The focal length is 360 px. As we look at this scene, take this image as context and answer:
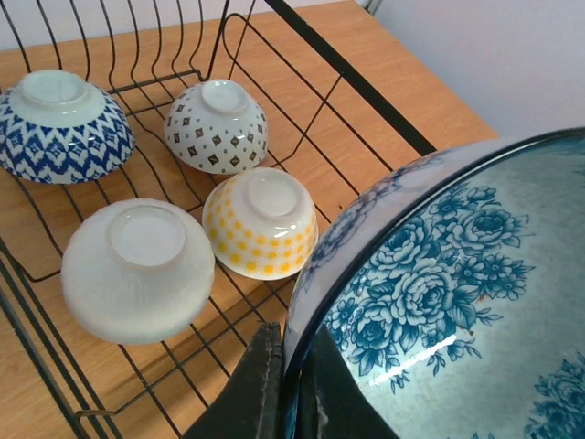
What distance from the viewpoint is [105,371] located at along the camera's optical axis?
277 millimetres

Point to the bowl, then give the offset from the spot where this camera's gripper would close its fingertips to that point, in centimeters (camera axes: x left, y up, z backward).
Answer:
(439, 302), offset (-5.3, 0.3, -3.2)

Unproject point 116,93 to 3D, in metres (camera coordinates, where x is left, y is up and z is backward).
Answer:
(0.194, 0.138, -0.398)

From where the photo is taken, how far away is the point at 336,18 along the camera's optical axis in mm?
699

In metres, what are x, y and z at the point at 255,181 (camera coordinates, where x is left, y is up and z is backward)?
(0.031, 0.032, -0.326)

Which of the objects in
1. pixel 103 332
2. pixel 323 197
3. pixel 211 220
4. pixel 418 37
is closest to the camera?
pixel 103 332

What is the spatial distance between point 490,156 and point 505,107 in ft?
2.53

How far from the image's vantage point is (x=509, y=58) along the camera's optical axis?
664mm

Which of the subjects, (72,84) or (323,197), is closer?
(72,84)

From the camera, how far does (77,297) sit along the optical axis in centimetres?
24.3

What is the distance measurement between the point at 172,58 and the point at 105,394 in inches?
15.97

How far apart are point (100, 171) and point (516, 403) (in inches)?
12.87

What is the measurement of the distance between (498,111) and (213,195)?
2.105 ft

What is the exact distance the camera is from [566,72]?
61.5 cm

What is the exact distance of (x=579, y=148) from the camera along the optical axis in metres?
0.08

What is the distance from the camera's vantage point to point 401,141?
0.57 meters

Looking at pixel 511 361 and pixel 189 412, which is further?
pixel 189 412

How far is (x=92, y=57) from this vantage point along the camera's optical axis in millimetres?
434
